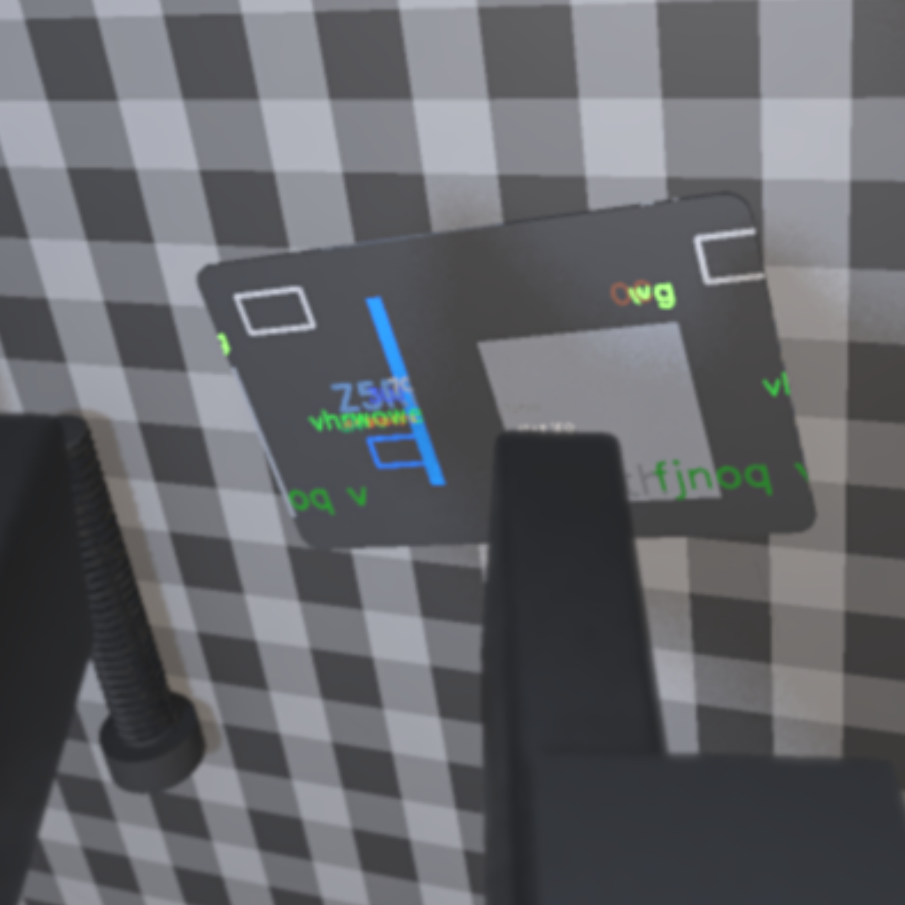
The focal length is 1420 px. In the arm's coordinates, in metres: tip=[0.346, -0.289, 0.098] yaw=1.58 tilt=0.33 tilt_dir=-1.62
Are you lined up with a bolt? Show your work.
Bolt: at (125, 653)
Where the gripper would land: (594, 88)
Error right in the image: about -0.071 m
Error up in the image: about -0.113 m
Image right, in the arm's axes = (cos(yaw), sin(yaw)) = (cos(1.58), sin(1.58)) = (-0.009, 1.000)
Image up, in the arm's axes = (-sin(yaw), cos(yaw)) = (-1.000, -0.009)
Move = error right * image right + error up * image up = -0.071 * (-0.009, 1.000) + (-0.113) * (-1.000, -0.009) = (0.114, -0.070) m
Target = tip + move = (0.346, -0.289) + (0.114, -0.070) = (0.460, -0.359) m
Distance to move = sqrt(0.114^2 + (-0.070)^2) = 0.134 m
Lined up (within 0.02 m)? 0.134 >= 0.02, so no
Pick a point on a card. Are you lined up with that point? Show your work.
Card: at (517, 343)
Where the gripper would land: (594, 88)
Error right in the image: about -0.007 m
Error up in the image: about -0.040 m
Image right, in the arm's axes = (cos(yaw), sin(yaw)) = (cos(1.58), sin(1.58)) = (-0.009, 1.000)
Image up, in the arm's axes = (-sin(yaw), cos(yaw)) = (-1.000, -0.009)
Move = error right * image right + error up * image up = -0.007 * (-0.009, 1.000) + (-0.040) * (-1.000, -0.009) = (0.040, -0.007) m
Target = tip + move = (0.346, -0.289) + (0.040, -0.007) = (0.386, -0.296) m
Distance to move = sqrt(0.040^2 + (-0.007)^2) = 0.041 m
Lined up (within 0.02 m)? 0.041 >= 0.02, so no
